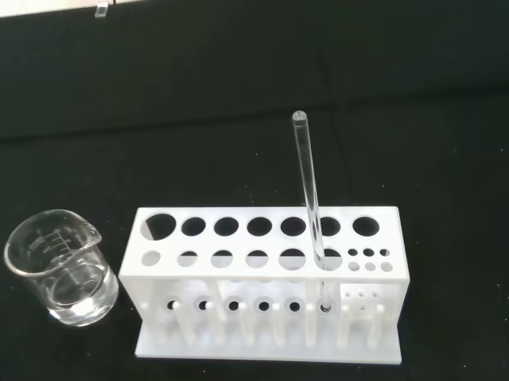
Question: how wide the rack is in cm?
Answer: 13.1 centimeters.

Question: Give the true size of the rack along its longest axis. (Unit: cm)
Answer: 22.5 centimeters.

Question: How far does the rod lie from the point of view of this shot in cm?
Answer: 31.3 centimeters.

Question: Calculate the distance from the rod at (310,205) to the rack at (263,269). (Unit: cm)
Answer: 8.7 centimeters.

